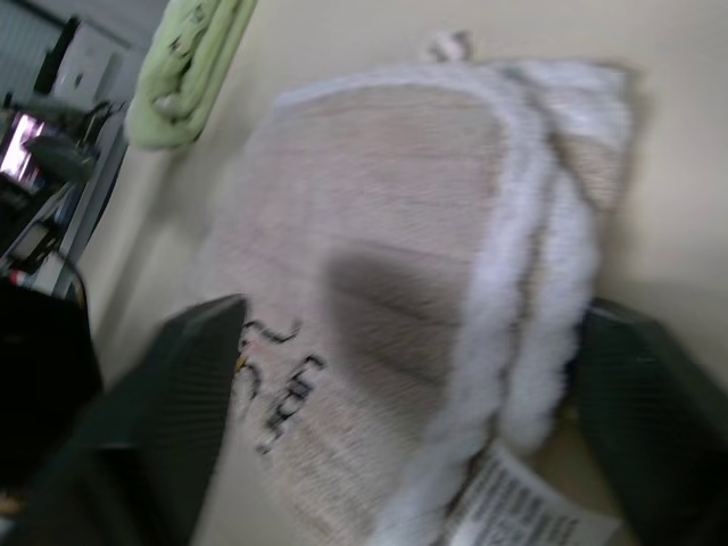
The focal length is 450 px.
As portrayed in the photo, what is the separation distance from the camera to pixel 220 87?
33.8 cm

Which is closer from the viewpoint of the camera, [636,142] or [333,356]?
[636,142]

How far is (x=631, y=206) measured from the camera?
89 millimetres

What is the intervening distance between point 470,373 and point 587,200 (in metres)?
0.044

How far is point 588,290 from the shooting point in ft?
0.282

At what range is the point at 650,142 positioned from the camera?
0.090m

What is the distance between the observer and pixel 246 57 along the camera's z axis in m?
0.316

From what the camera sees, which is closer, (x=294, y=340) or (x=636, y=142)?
(x=636, y=142)

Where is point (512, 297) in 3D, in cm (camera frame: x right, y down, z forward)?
(3.2, 0.6, 9.4)

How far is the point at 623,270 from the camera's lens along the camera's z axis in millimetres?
86

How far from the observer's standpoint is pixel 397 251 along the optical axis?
0.120 metres

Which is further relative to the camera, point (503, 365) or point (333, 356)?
point (333, 356)

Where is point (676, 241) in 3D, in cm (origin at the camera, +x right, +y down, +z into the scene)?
(5.9, -0.5, 8.3)

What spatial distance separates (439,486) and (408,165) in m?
0.081

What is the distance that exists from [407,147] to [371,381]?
0.066 m

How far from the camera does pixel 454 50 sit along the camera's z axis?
13.6 cm

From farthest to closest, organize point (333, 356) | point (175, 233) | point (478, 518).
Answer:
point (175, 233), point (333, 356), point (478, 518)

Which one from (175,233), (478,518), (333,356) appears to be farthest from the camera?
(175,233)

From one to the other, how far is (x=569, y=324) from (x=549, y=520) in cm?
3.5

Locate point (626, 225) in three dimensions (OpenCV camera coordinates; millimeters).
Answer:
(53, -9, 88)

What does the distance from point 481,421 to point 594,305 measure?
33mm

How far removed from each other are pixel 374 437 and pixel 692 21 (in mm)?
115

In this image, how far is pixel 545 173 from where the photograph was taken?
0.323 ft
